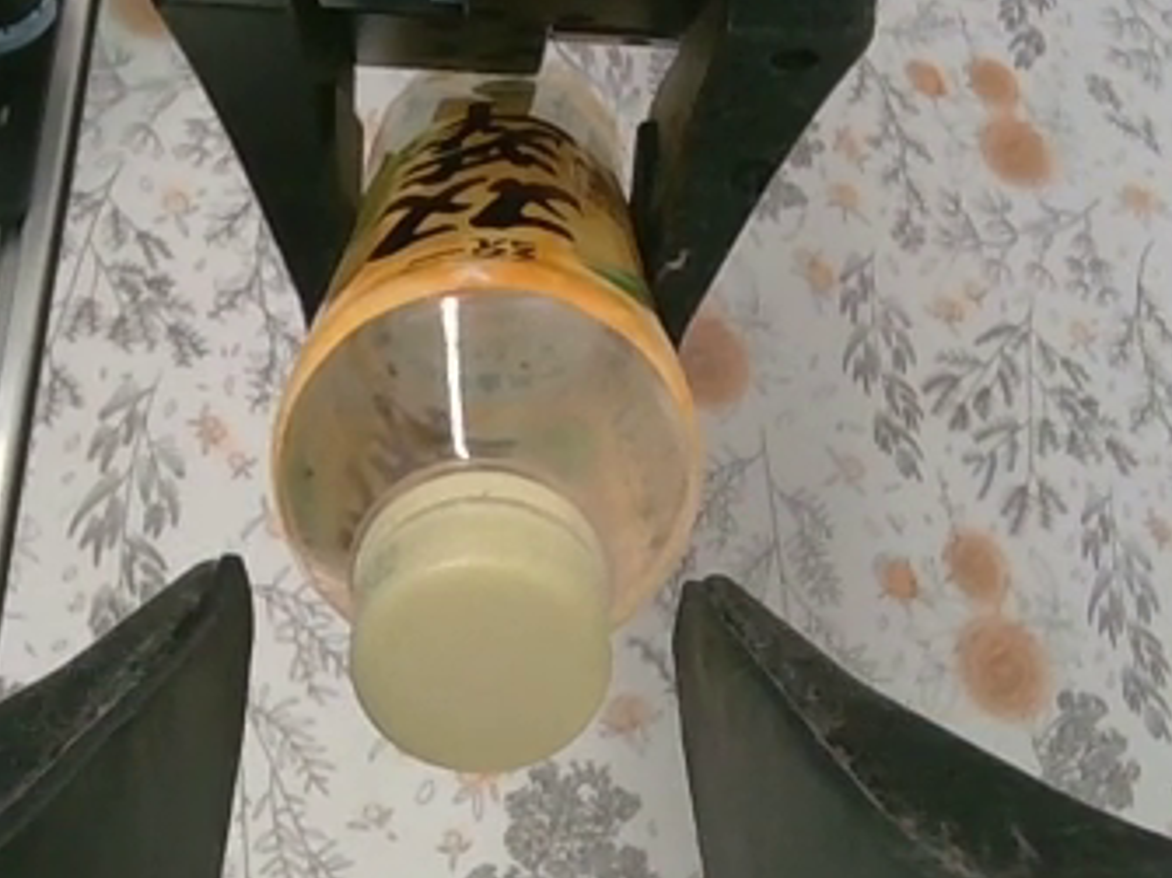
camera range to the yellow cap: 148 millimetres
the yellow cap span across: 28 millimetres
